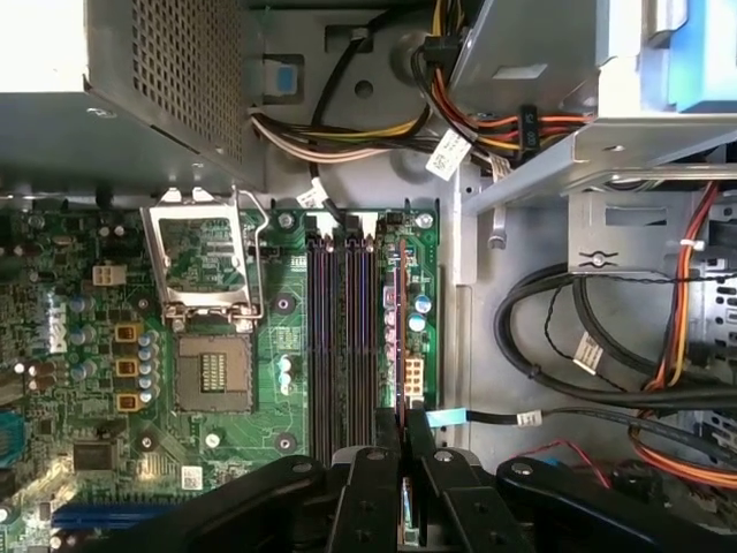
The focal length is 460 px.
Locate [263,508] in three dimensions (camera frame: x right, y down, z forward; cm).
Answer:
(-2.2, 4.6, 9.3)

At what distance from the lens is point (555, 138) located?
225 millimetres

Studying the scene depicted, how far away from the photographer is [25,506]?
0.809 ft

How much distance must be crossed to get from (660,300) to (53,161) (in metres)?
0.292

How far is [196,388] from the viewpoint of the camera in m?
0.241

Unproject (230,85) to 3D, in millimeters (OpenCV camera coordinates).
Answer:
(-59, -83, 191)

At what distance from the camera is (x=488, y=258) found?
251 mm

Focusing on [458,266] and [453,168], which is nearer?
[453,168]

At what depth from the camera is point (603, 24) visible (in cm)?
8.8

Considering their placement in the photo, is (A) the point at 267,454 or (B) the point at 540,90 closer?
(B) the point at 540,90

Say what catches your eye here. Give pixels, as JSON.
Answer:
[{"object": "edge-on ram", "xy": [402, 347]}]

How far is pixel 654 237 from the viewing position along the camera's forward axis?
193mm

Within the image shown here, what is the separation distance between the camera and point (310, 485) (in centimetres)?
10.1

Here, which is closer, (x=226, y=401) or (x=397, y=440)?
(x=397, y=440)

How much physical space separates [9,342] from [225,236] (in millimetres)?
131

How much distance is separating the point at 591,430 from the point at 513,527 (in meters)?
0.201

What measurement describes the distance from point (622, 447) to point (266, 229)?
9.01 inches

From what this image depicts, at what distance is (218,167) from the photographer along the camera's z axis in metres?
0.177
